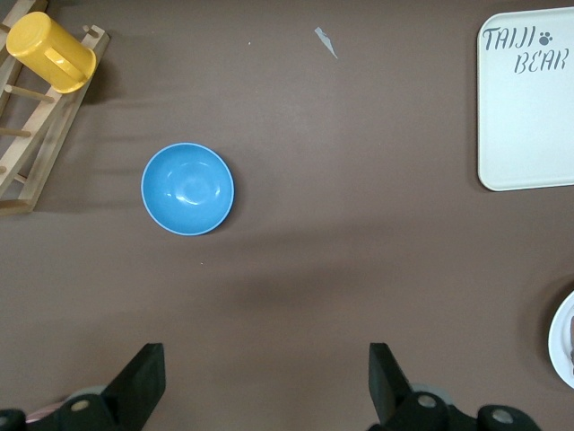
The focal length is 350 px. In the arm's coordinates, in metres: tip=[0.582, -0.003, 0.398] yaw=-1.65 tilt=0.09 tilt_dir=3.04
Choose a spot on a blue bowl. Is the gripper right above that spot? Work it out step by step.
Blue bowl: pixel (186, 189)
Spot straight below the gripper: (284, 214)
Gap right in the picture ≈ -0.151 m
Gap up in the picture ≈ 0.043 m
Picture right, in the arm's axes = (cos(yaw), sin(yaw)) = (cos(-1.65), sin(-1.65)) = (-0.079, -0.997)
Picture up, in the arm's axes = (-sin(yaw), cos(yaw)) = (0.997, -0.079)
Move = gap right * picture right + gap up * picture up = -0.151 * (-0.079, -0.997) + 0.043 * (0.997, -0.079) = (0.055, 0.147) m
Goal = tip + move = (0.582, -0.003) + (0.055, 0.147) = (0.637, 0.144) m
Length of the move = sqrt(0.055^2 + 0.147^2) = 0.157 m
Lined up (within 0.02 m)? 0.157 >= 0.02, so no
